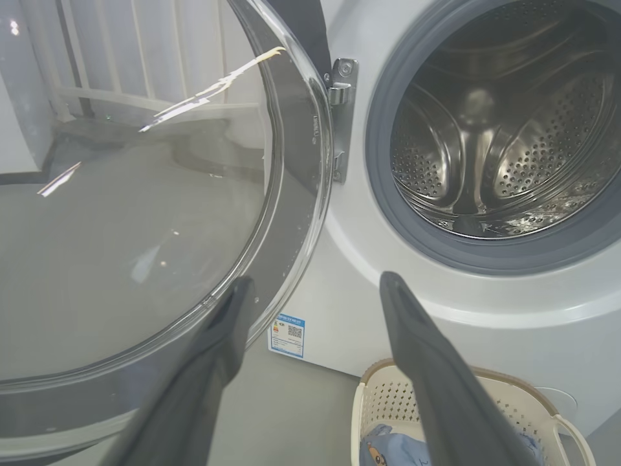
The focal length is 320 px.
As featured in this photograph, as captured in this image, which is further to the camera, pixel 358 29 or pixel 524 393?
pixel 524 393

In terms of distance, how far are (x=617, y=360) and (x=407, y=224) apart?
1.087 ft

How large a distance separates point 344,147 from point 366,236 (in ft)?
0.407

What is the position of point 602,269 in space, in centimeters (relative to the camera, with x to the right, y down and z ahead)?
(34.1, 4.3, 35.2)

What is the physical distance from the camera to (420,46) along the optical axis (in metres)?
0.289

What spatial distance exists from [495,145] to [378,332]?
39.6cm

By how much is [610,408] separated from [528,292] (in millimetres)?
243

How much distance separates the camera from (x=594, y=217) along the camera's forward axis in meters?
0.341

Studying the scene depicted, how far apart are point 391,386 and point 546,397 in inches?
9.16

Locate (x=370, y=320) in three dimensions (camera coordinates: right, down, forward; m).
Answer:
(0.090, 0.132, 0.482)

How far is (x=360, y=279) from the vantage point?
1.451ft

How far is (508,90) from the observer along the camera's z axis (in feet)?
1.649

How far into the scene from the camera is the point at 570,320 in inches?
15.00

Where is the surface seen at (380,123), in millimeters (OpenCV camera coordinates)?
(74, -117, 336)

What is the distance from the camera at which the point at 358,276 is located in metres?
0.441

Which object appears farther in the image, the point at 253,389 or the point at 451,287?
the point at 253,389

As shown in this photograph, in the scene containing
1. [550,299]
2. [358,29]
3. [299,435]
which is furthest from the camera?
[299,435]

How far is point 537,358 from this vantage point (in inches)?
16.77

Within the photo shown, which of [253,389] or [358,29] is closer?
[358,29]

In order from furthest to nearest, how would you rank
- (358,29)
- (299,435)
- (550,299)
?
(299,435), (550,299), (358,29)

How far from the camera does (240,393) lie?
21.67 inches

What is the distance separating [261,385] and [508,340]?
401mm

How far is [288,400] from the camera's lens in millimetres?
547
